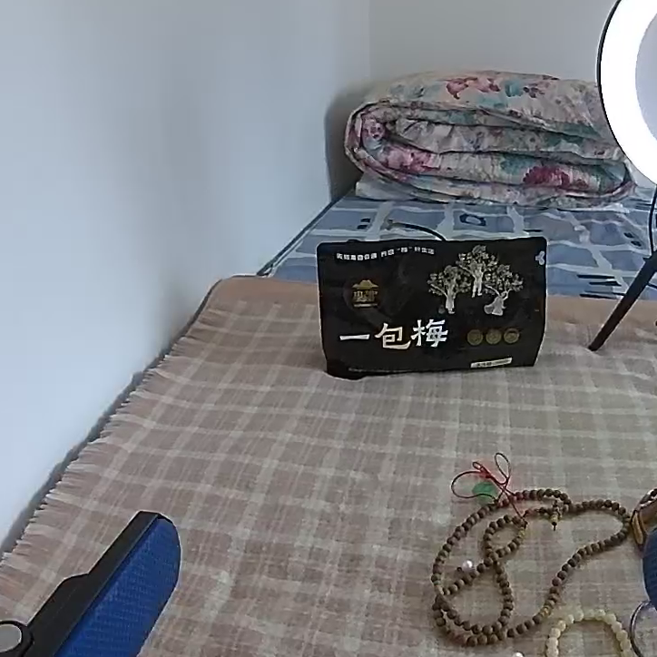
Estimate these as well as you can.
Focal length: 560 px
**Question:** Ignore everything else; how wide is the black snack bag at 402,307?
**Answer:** 0.135 m.

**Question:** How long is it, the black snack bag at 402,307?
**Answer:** 0.232 m.

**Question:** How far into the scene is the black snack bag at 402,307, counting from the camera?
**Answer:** 0.562 m.

